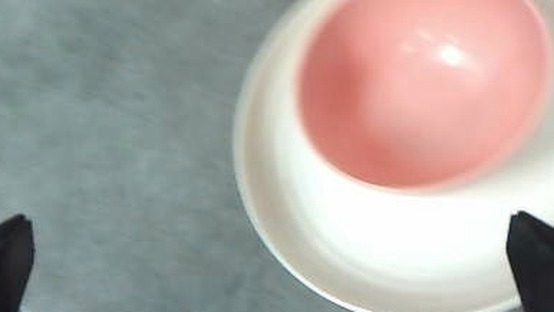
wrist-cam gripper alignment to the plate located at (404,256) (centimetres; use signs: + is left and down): (-6.6, +12.8)
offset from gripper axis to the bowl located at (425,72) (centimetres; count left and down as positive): (-8.6, +5.5)
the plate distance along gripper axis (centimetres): 16.5
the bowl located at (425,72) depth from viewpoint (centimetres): 36.0
